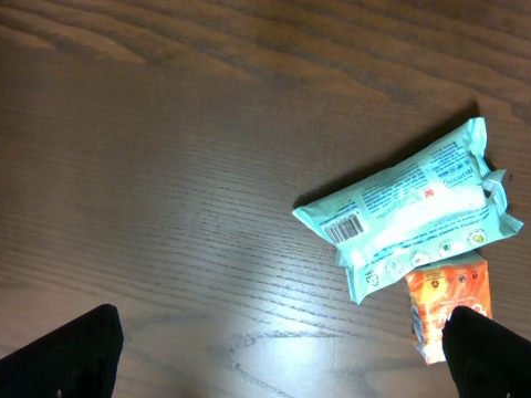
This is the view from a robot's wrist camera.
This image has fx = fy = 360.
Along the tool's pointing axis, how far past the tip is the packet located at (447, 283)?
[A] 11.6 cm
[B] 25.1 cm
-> [A]
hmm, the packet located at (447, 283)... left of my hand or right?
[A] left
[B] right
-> [B]
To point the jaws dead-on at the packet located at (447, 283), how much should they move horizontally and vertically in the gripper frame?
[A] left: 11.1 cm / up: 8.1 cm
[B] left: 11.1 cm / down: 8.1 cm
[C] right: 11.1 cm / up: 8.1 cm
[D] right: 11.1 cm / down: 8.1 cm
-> [D]
